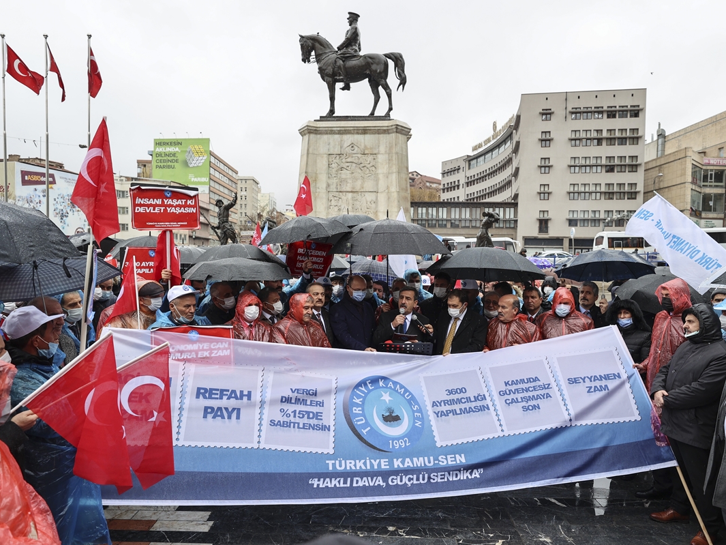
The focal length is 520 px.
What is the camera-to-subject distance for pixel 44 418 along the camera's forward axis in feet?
9.19

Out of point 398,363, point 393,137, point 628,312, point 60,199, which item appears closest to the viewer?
point 398,363

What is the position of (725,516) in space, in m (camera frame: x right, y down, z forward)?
(2.41, 1.62, 3.46)

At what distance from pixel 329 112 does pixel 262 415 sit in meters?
12.8

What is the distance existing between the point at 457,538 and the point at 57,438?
287cm

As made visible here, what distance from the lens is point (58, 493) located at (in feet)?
10.4

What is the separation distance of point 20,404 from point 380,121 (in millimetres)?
13780

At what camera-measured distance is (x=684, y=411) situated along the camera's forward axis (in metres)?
4.10

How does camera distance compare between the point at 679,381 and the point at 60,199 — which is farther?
the point at 60,199

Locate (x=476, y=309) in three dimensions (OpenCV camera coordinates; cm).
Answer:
(126, 41, 578)

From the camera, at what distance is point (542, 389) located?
14.8 ft

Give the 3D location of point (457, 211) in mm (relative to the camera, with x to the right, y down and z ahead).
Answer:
(11432, -7380, 63245)

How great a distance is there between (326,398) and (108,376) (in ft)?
5.79

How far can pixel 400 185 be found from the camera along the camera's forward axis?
1528cm

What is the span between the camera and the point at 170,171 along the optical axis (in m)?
41.6

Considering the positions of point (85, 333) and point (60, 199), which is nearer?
point (85, 333)

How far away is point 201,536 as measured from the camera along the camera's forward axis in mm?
4009

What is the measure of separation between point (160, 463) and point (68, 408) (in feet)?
2.70

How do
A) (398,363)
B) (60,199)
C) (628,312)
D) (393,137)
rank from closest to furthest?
(398,363), (628,312), (393,137), (60,199)

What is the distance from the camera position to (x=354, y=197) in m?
15.3

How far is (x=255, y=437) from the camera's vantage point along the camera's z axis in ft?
13.4

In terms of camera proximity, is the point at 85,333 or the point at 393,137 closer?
the point at 85,333

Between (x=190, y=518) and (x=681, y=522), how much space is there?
4051mm
